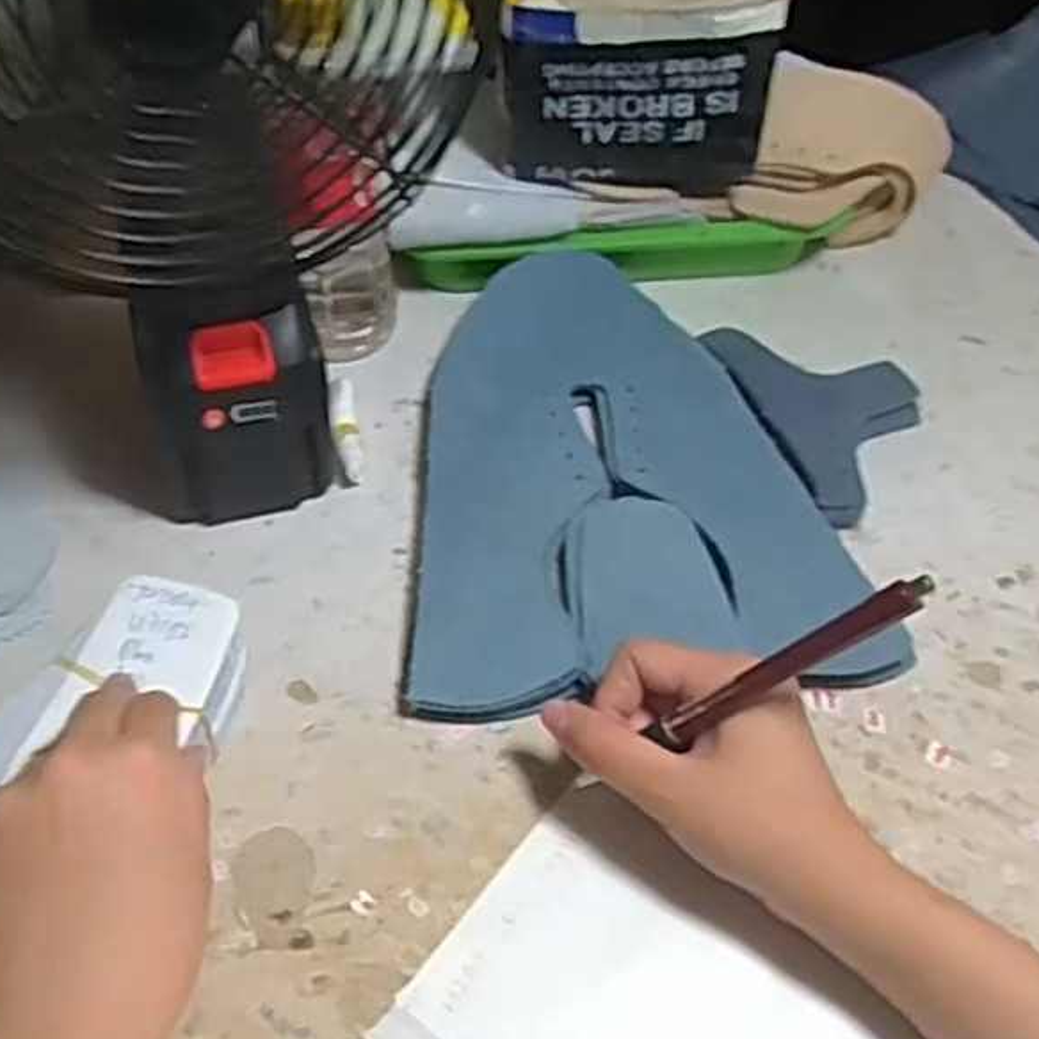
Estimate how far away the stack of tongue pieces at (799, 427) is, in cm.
53.4
